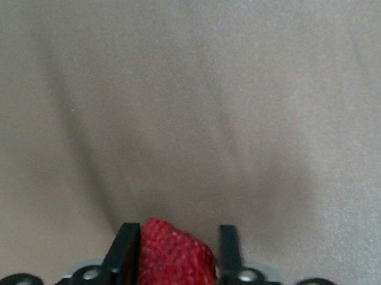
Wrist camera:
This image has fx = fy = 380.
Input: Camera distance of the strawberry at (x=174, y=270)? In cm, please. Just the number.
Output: 14.0
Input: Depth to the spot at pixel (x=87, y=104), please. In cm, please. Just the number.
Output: 16.2
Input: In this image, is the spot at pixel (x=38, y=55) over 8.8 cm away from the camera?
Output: yes
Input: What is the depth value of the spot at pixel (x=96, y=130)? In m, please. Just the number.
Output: 0.163
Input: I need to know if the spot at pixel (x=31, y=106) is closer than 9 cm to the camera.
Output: no
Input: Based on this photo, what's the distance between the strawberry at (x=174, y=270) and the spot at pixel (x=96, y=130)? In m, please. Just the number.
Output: 0.066
